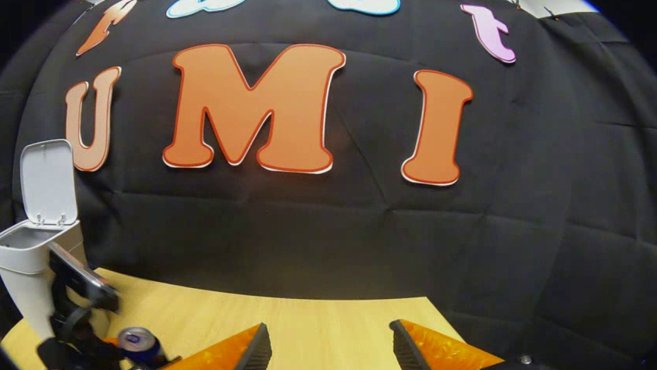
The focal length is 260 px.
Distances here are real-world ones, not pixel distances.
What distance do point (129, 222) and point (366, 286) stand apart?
2.416 feet

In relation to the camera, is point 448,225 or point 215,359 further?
point 448,225

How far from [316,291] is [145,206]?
21.97 inches

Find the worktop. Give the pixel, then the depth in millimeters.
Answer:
(330, 334), 524 millimeters

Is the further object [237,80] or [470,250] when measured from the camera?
[470,250]

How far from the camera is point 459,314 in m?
0.79

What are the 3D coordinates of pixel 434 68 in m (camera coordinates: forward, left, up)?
(0.598, -0.294, 0.383)

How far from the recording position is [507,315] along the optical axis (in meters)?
0.76

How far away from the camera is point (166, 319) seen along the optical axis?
0.46m

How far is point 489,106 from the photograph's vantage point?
2.133 ft

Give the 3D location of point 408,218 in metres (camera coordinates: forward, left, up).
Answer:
(0.668, -0.222, -0.102)

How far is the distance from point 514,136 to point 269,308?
1005mm

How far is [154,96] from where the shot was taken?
486mm

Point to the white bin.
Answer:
(26, 272)

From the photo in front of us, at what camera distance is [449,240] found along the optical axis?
27.93 inches

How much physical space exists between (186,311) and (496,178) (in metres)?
1.04

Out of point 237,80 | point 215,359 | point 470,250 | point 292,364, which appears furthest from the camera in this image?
point 470,250

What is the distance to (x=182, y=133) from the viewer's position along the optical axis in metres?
0.51

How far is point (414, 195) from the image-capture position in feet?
2.15
